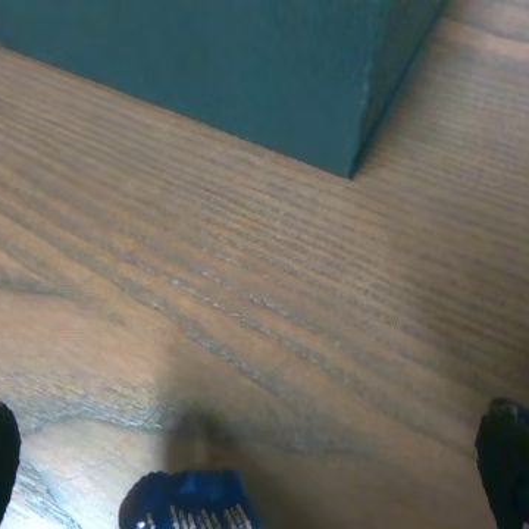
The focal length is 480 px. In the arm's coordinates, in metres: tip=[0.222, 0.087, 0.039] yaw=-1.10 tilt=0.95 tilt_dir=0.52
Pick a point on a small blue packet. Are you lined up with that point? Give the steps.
Small blue packet: pixel (194, 498)
Spot straight below the gripper: (255, 468)
Gap right in the picture ≈ -0.015 m
Gap up in the picture ≈ -0.009 m
Picture right, in the arm's axes = (cos(yaw), sin(yaw)) = (cos(-1.10), sin(-1.10)) = (0.454, -0.891)
Picture up, in the arm's axes = (-sin(yaw), cos(yaw)) = (0.891, 0.454)
Move = gap right * picture right + gap up * picture up = -0.015 * (0.454, -0.891) + (-0.009) * (0.891, 0.454) = (-0.015, 0.009) m
Target = tip + move = (0.222, 0.087) + (-0.015, 0.009) = (0.207, 0.096) m
Length of the move = sqrt((-0.015)^2 + 0.009^2) = 0.017 m
Lined up (within 0.02 m)? 0.017 < 0.02, so yes
